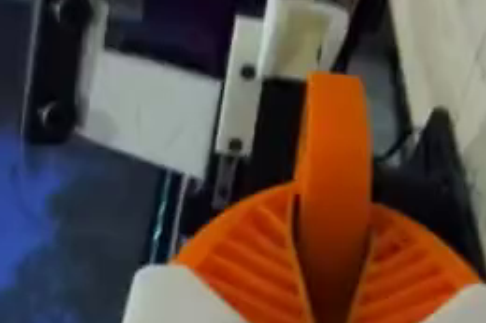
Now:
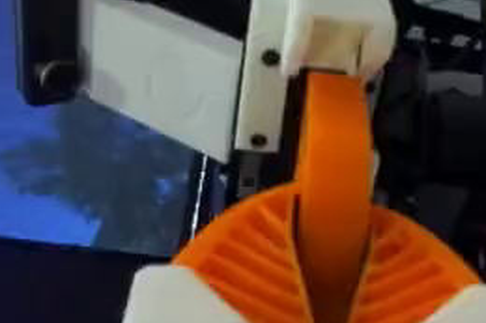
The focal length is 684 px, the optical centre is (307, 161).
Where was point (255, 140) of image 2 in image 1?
[232, 145]
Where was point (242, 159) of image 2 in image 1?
[217, 171]
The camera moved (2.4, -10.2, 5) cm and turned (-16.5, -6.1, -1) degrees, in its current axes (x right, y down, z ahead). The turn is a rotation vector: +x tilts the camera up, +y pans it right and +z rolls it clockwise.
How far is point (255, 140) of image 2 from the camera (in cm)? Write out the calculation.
In image 1: (232, 145)
Lens distortion: small
Corrected for the turn = (232, 145) rotated by (16.5, 6.1, 1) degrees = (306, -59)
Disparity in y = -59 − 140 = -199 px
Pixels from centre = -59 − 161 = -220 px
Depth = (focal length × move down − pixels from centre × move ahead) / disparity = (684 × (-10.2) − (-220) × 5) / (-199) = (-6976.8 − (-1100)) / (-199) = -5876.8 / (-199) = 29.5 cm
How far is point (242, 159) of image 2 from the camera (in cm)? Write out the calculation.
In image 1: (217, 171)
Lens distortion: small
Corrected for the turn = (217, 171) rotated by (16.5, 6.1, 1) degrees = (290, -31)
Disparity in y = -31 − 159 = -190 px
Pixels from centre = -31 − 161 = -192 px
Depth = (focal length × move down − pixels from centre × move ahead) / disparity = (684 × (-10.2) − (-192) × 5) / (-190) = (-6976.8 − (-960)) / (-190) = -6016.8 / (-190) = 31.7 cm
